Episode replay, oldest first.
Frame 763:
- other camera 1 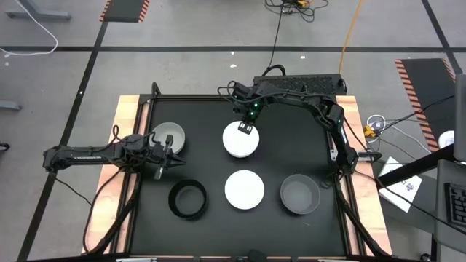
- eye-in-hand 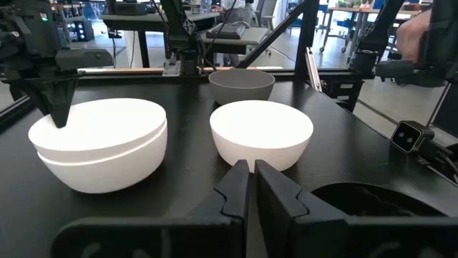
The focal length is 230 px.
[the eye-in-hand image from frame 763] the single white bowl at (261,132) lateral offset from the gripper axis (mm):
right 45
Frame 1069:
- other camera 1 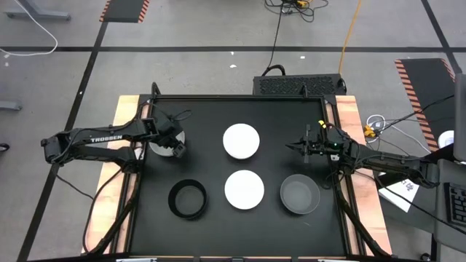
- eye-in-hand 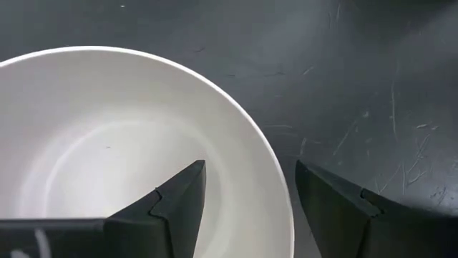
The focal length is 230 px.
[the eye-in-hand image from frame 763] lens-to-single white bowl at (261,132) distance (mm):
424
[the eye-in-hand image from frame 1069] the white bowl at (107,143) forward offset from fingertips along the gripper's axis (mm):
34
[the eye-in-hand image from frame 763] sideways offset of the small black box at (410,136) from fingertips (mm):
right 289
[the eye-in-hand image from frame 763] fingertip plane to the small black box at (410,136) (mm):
262
